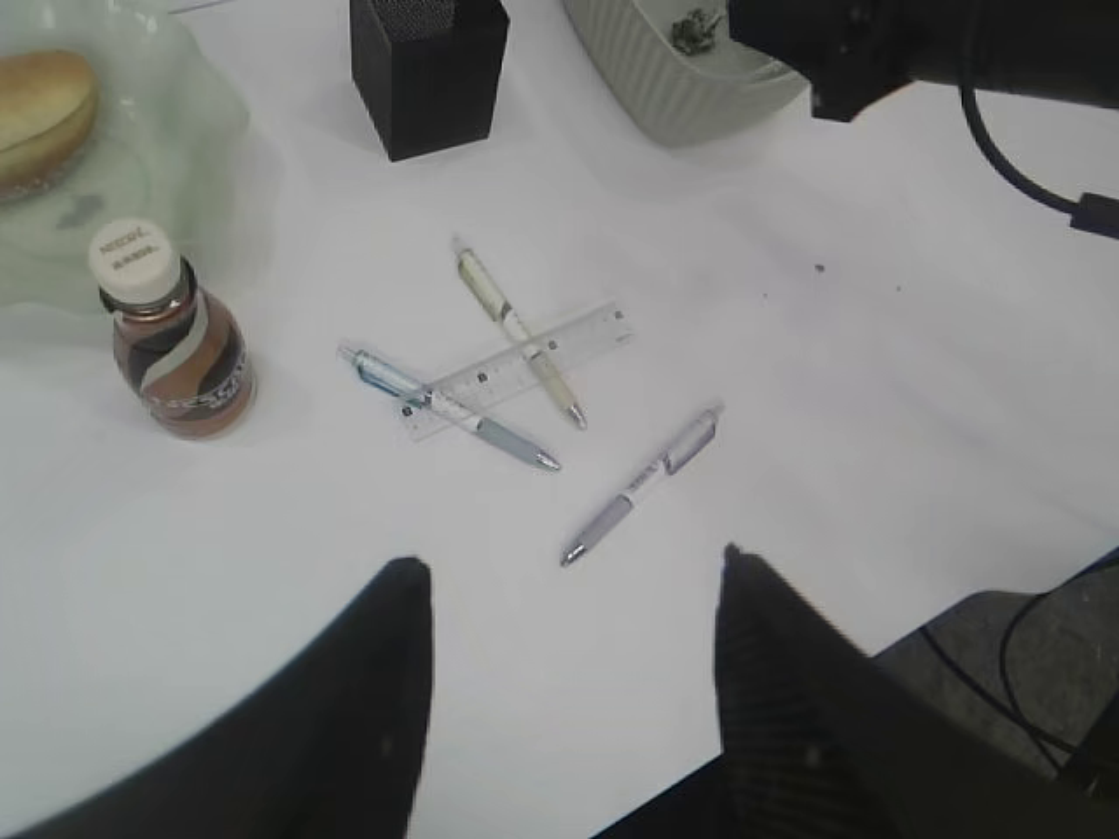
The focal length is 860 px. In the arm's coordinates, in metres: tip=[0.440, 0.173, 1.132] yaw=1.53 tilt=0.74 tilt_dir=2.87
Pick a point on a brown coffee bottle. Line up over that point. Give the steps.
Brown coffee bottle: pixel (177, 345)
Spot straight below the gripper: (419, 680)
Offset right in the picture ≈ -0.123 m
Offset up in the picture ≈ 0.138 m
Picture right, in the arm's axes = (cos(yaw), sin(yaw)) = (cos(1.53), sin(1.53)) = (0.041, 0.999)
Picture up, in the arm's axes = (-sin(yaw), cos(yaw)) = (-0.999, 0.041)
Move = offset right · picture right + offset up · picture up = -0.123 · (0.041, 0.999) + 0.138 · (-0.999, 0.041) = (-0.143, -0.117) m
Goal = tip + move = (0.440, 0.173) + (-0.143, -0.117) = (0.297, 0.056) m
Length of the move = √((-0.143)² + (-0.117)²) = 0.185 m
Lined up before moving (within 0.02 m)? 0.185 ≥ 0.02, so no
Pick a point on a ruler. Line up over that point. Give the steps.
Ruler: pixel (577, 341)
Spot straight below the gripper: (419, 680)
Offset right in the picture ≈ 0.087 m
Offset up in the picture ≈ 0.207 m
Picture right, in the arm's axes = (cos(yaw), sin(yaw)) = (cos(1.53), sin(1.53)) = (0.041, 0.999)
Picture up, in the arm's axes = (-sin(yaw), cos(yaw)) = (-0.999, 0.041)
Move = offset right · picture right + offset up · picture up = 0.087 · (0.041, 0.999) + 0.207 · (-0.999, 0.041) = (-0.203, 0.095) m
Goal = tip + move = (0.440, 0.173) + (-0.203, 0.095) = (0.237, 0.268) m
Length of the move = √((-0.203)² + 0.095²) = 0.224 m
Lined up before moving (within 0.02 m)? 0.224 ≥ 0.02, so no
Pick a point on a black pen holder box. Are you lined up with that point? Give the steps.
Black pen holder box: pixel (425, 56)
Spot straight below the gripper: (419, 680)
Offset right in the picture ≈ -0.025 m
Offset up in the picture ≈ 0.332 m
Picture right, in the arm's axes = (cos(yaw), sin(yaw)) = (cos(1.53), sin(1.53)) = (0.041, 0.999)
Picture up, in the arm's axes = (-sin(yaw), cos(yaw)) = (-0.999, 0.041)
Move = offset right · picture right + offset up · picture up = -0.025 · (0.041, 0.999) + 0.332 · (-0.999, 0.041) = (-0.333, -0.011) m
Goal = tip + move = (0.440, 0.173) + (-0.333, -0.011) = (0.107, 0.162) m
Length of the move = √((-0.333)² + (-0.011)²) = 0.333 m
Lined up (within 0.02 m)? 0.333 ≥ 0.02, so no
